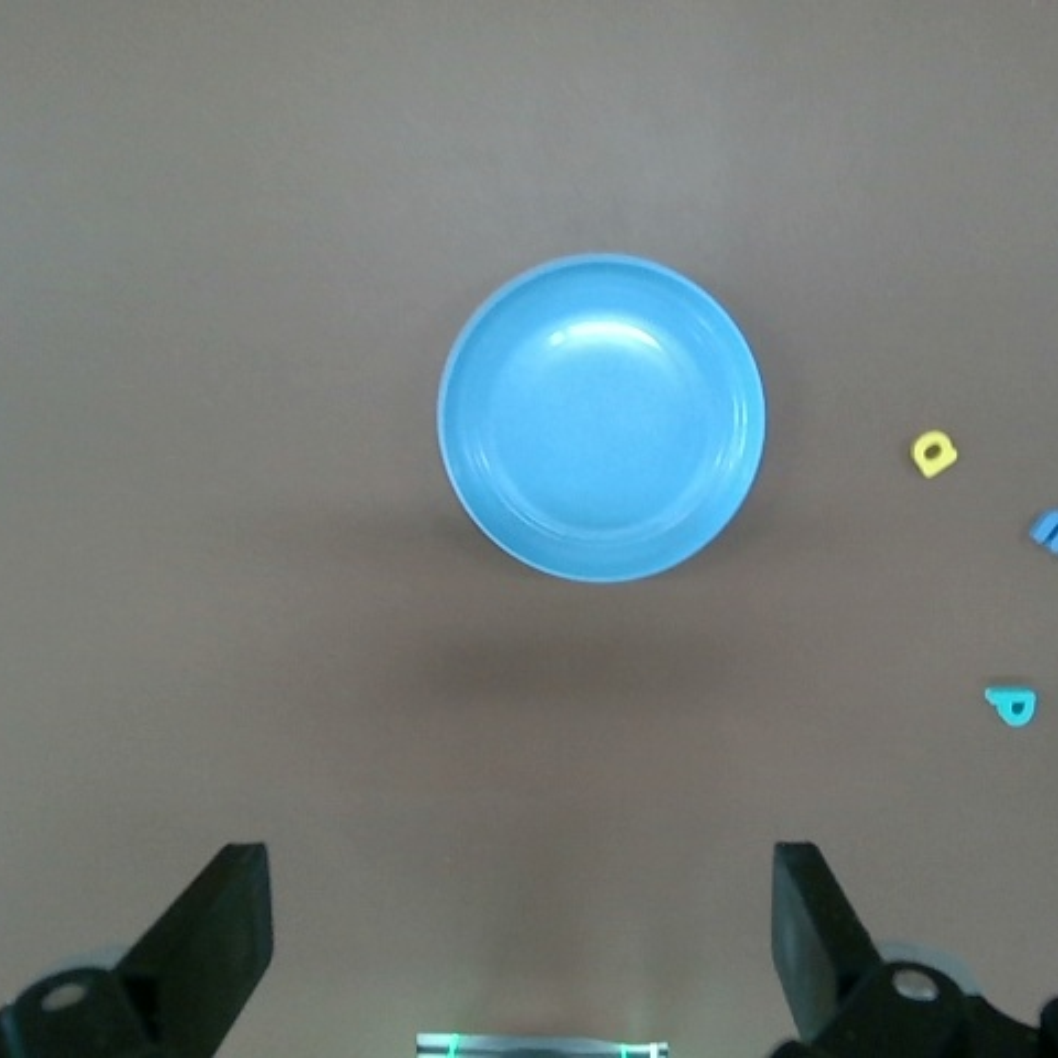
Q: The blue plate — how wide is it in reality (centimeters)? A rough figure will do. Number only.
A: 20
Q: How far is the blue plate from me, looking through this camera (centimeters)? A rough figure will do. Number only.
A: 53
